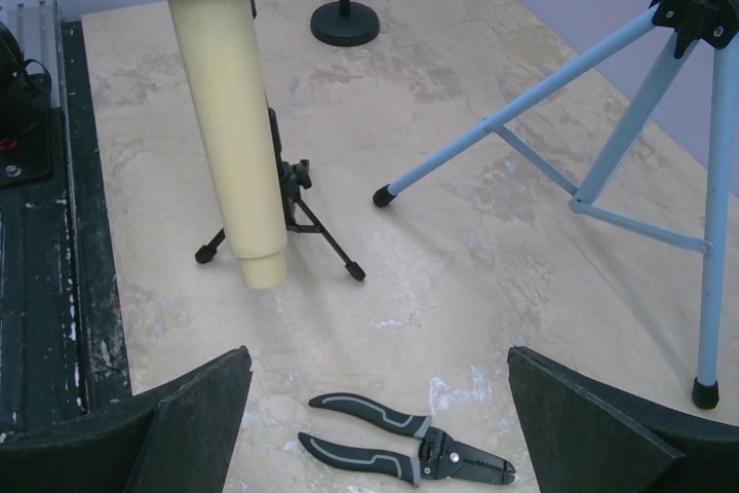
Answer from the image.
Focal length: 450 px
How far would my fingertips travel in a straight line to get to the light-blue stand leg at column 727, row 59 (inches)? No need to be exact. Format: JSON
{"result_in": 12}

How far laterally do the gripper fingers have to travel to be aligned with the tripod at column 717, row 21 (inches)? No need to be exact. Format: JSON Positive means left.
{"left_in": -9}

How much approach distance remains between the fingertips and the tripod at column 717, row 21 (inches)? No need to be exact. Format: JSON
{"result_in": 9}

